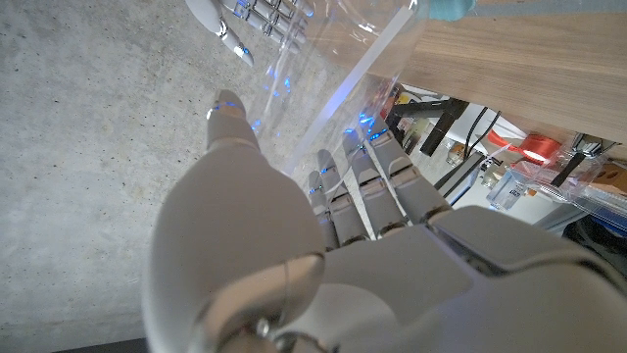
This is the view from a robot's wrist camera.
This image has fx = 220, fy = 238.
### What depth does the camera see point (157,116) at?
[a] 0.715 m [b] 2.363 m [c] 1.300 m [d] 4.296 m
[a] 0.715 m

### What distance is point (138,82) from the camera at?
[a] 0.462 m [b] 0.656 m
[b] 0.656 m

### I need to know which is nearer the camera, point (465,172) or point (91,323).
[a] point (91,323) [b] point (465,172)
[b] point (465,172)

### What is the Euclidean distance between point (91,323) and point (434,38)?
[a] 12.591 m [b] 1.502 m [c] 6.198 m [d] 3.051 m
[b] 1.502 m

